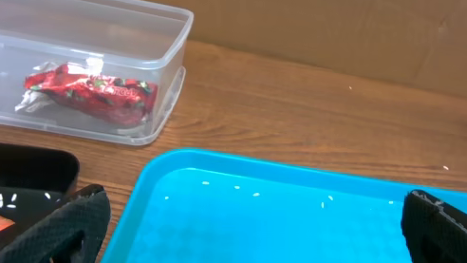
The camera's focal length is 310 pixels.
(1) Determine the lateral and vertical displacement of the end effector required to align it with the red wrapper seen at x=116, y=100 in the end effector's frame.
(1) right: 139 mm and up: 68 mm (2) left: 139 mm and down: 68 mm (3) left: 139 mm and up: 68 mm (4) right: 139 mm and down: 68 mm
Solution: (2) left: 139 mm and down: 68 mm
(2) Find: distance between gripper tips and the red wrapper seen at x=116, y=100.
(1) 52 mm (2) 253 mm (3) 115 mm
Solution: (2) 253 mm
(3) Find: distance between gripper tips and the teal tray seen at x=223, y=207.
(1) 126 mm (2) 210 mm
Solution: (2) 210 mm
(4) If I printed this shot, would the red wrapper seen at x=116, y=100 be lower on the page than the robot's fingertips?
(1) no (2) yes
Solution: (1) no
